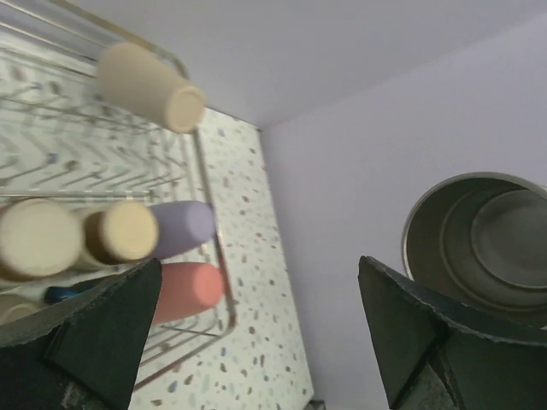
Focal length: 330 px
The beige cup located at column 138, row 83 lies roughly 341 millimetres from the fingertips.
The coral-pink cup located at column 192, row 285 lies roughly 257 millimetres from the fingertips.
